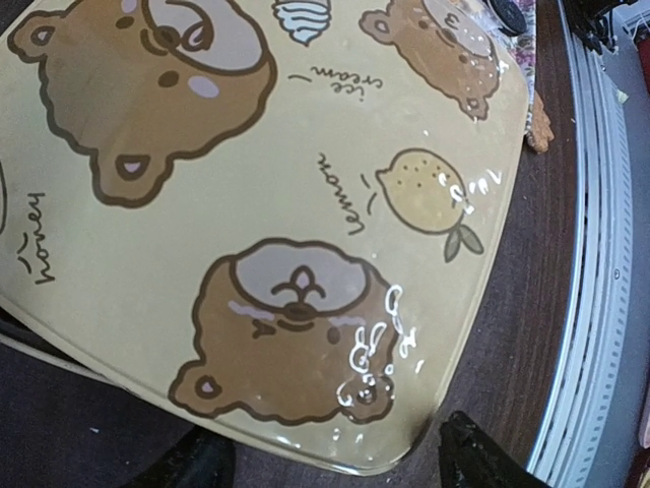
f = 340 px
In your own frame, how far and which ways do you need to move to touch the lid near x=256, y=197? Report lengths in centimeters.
2.2 centimeters left / 6.4 centimeters up / 2.2 centimeters forward
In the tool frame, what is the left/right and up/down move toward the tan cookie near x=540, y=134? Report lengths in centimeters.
15.5 centimeters right / 8.0 centimeters up
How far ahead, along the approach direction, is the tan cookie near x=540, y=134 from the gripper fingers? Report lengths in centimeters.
17.5 centimeters
